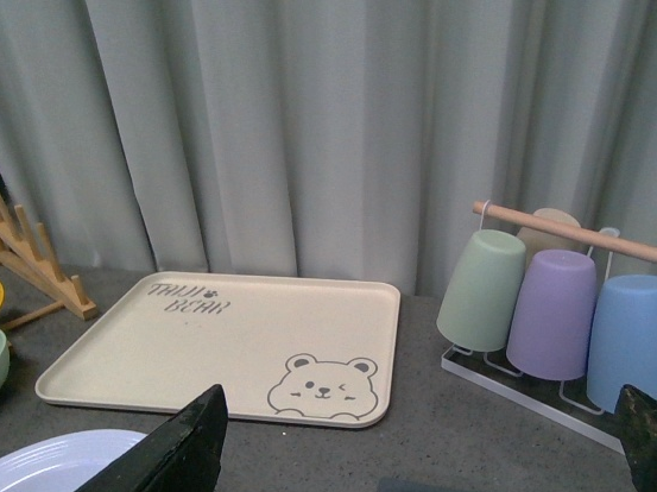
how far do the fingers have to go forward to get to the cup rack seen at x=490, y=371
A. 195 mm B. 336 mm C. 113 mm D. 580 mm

B.

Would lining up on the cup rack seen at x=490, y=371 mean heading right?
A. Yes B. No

A.

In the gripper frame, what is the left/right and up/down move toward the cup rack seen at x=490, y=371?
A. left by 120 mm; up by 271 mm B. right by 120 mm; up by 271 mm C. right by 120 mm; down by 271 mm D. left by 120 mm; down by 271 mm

C.

